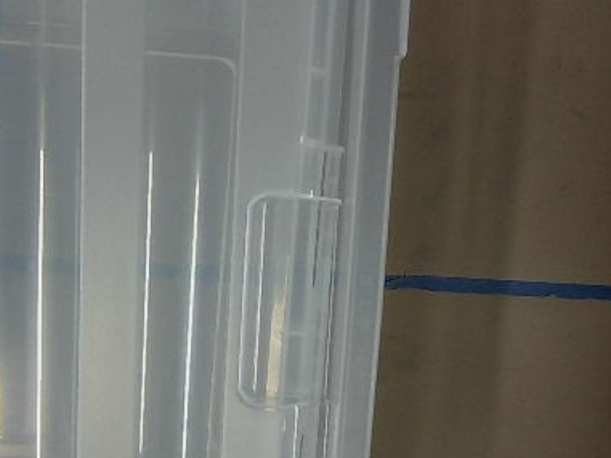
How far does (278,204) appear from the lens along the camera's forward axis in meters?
0.350

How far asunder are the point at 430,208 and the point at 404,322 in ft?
0.249

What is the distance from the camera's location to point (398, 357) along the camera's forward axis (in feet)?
1.590

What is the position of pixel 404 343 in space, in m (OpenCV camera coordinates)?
(0.065, 0.075, 0.485)

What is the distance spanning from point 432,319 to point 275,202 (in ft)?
0.594

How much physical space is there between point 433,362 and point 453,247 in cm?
7.7

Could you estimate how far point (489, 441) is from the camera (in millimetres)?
490

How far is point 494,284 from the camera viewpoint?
0.486 meters

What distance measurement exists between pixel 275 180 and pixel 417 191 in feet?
0.517

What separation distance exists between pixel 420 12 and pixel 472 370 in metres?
0.234

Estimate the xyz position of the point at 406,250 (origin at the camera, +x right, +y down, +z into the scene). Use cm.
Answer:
(6.5, 1.4, 48.2)

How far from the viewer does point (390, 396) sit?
486 millimetres

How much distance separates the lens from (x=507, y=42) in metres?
0.480

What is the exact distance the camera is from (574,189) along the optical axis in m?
0.486

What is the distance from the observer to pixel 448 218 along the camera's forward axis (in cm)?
48.3

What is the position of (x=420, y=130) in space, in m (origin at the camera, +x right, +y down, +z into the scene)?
(0.074, -0.063, 0.479)

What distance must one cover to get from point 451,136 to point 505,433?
0.652ft

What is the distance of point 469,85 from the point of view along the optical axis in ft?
1.574
